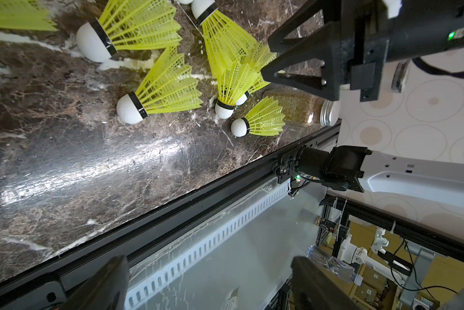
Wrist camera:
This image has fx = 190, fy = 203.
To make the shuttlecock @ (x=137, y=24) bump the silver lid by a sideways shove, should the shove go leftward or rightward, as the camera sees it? rightward
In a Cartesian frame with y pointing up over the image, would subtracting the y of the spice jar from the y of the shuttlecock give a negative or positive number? positive
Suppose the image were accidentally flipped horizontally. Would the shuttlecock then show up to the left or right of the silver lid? right
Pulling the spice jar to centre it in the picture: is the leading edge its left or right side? left
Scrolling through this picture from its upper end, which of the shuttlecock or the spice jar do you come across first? the shuttlecock
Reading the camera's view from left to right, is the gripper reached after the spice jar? no
